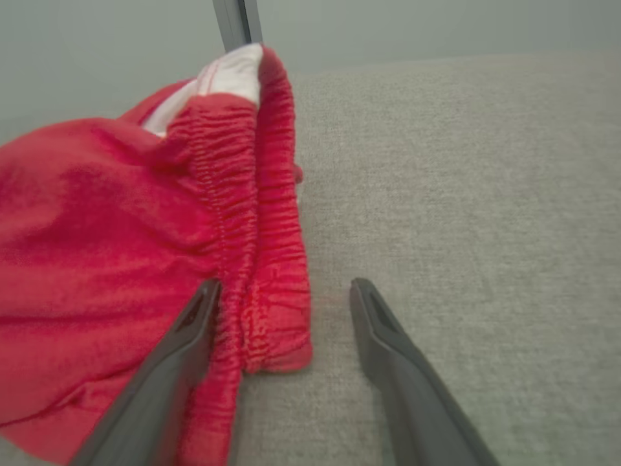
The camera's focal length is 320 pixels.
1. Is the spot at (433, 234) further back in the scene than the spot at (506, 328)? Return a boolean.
True
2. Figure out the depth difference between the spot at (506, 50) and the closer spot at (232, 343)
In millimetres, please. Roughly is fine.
436
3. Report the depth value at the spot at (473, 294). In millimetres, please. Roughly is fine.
101
